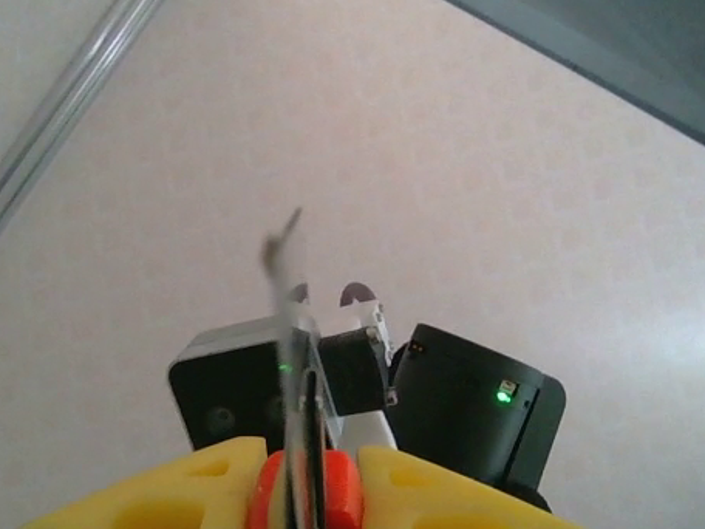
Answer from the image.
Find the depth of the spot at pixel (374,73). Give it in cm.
75.7

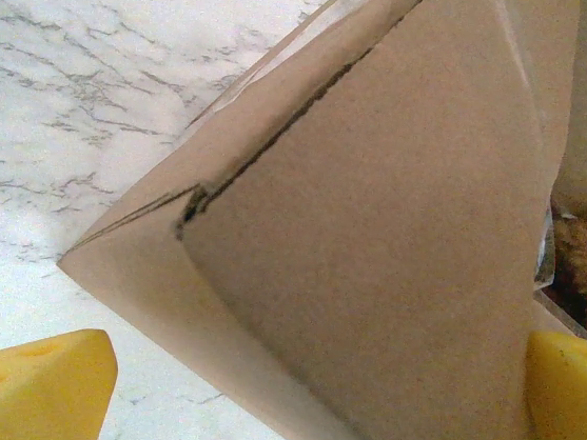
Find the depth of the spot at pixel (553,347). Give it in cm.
7.9

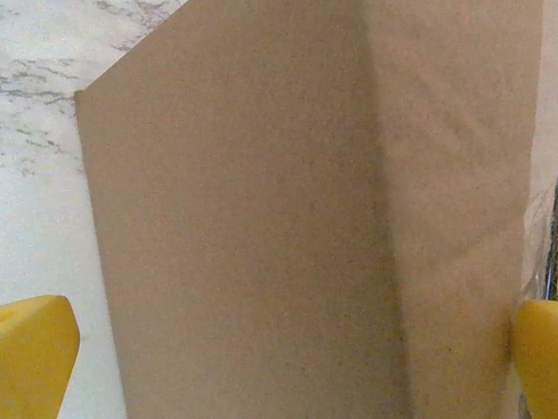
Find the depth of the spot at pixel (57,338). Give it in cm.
9.2

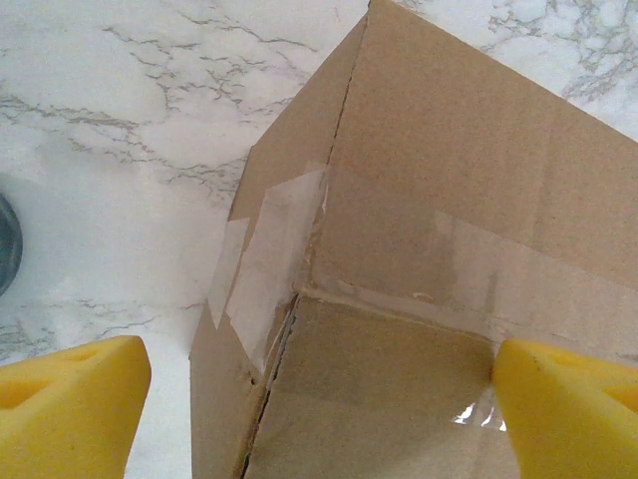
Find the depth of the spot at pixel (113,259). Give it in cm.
21.5

